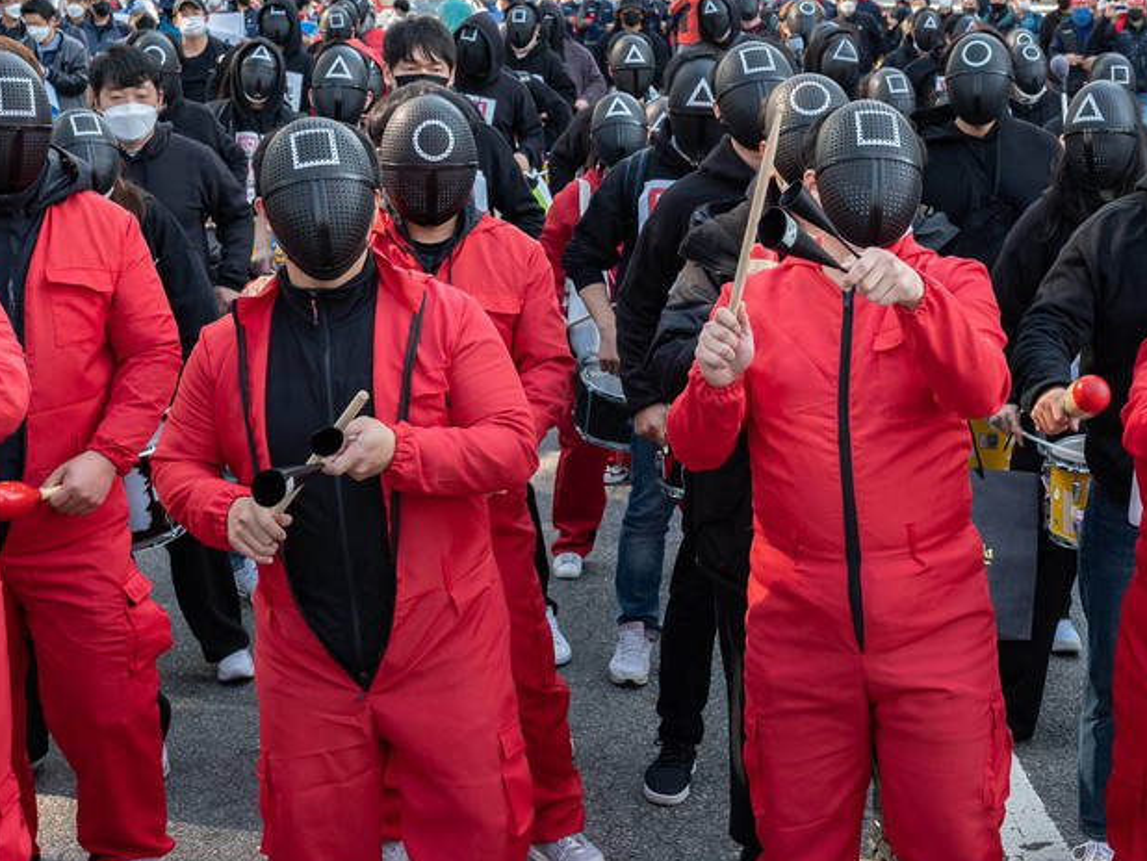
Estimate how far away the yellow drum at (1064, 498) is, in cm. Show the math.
Edges: (1059, 438), (1075, 549)
Actual size ≈ 28.3 cm
Size in the image = √((1075 − 1059)² + (549 − 438)²) = 112 px
Focal length ≈ 1970 px
Depth = focal length × actual size / size in the image = 1970 × 28.3 / 112 = 497.8 cm
